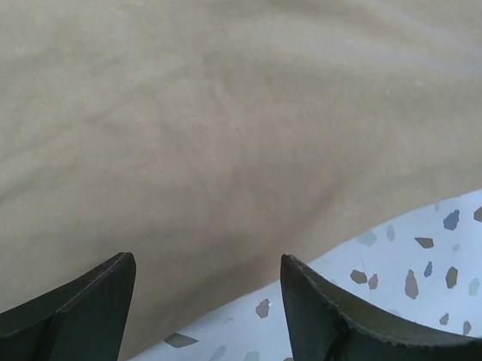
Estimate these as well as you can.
<question>From the camera, how far is the beige cloth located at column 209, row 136?
a. 18.3 centimeters b. 28.7 centimeters</question>
<answer>a</answer>
